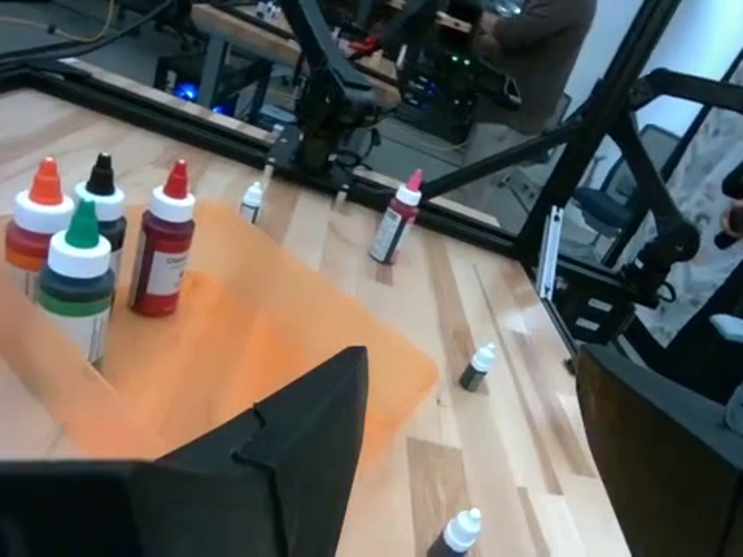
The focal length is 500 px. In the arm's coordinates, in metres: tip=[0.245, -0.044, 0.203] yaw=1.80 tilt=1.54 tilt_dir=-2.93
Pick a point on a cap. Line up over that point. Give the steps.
Cap: pixel (463, 528)
Going straight down, the gripper lands: below the picture
Offset right in the picture ≈ 0.081 m
Offset up in the picture ≈ 0.121 m
Picture right, in the arm's axes = (cos(yaw), sin(yaw)) = (cos(1.80), sin(1.80)) = (-0.227, 0.974)
Picture up, in the arm's axes = (-sin(yaw), cos(yaw)) = (-0.974, -0.227)
Move = offset right × picture right + offset up × picture up = 0.081 × (-0.227, 0.974) + 0.121 × (-0.974, -0.227) = (-0.136, 0.051) m
New position = tip + move = (0.245, -0.044) + (-0.136, 0.051) = (0.109, 0.007) m
Length of the move = √((-0.136)² + 0.051²) = 0.145 m
Lined up before the move (within 0.02 m)? 0.145 ≥ 0.02, so no
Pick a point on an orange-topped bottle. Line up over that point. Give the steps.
Orange-topped bottle: pixel (44, 208)
Going straight down, the gripper lands: below the picture
Offset right in the picture ≈ -0.208 m
Offset up in the picture ≈ 0.182 m
Picture right, in the arm's axes = (cos(yaw), sin(yaw)) = (cos(1.80), sin(1.80)) = (-0.227, 0.974)
Picture up, in the arm's axes = (-sin(yaw), cos(yaw)) = (-0.974, -0.227)
Move = offset right × picture right + offset up × picture up = -0.208 × (-0.227, 0.974) + 0.182 × (-0.974, -0.227) = (-0.130, -0.244) m
New position = tip + move = (0.245, -0.044) + (-0.130, -0.244) = (0.115, -0.288) m
Length of the move = √((-0.130)² + (-0.244)²) = 0.276 m
Lined up before the move (within 0.02 m)? 0.276 ≥ 0.02, so no
